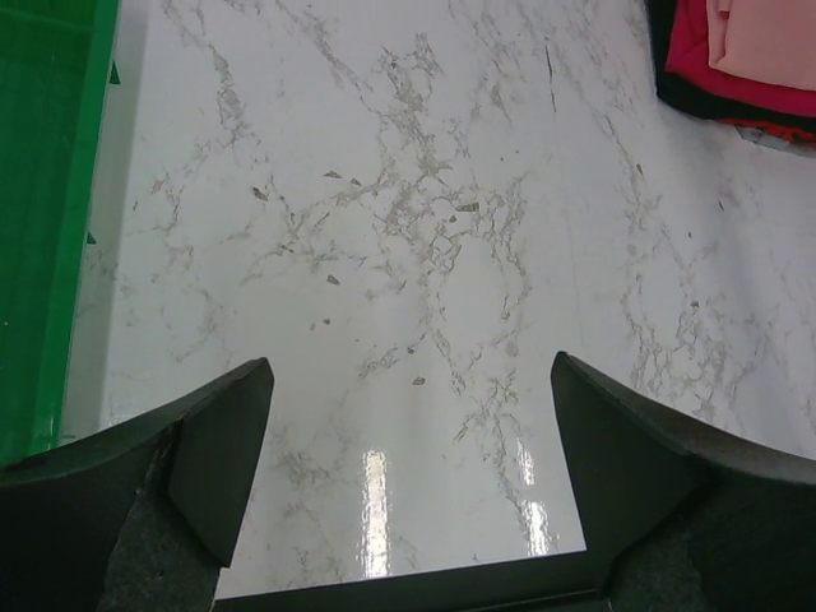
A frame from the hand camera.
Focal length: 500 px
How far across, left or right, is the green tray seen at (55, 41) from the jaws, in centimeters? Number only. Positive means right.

-25.6

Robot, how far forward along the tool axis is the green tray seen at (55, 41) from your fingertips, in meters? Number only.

0.294

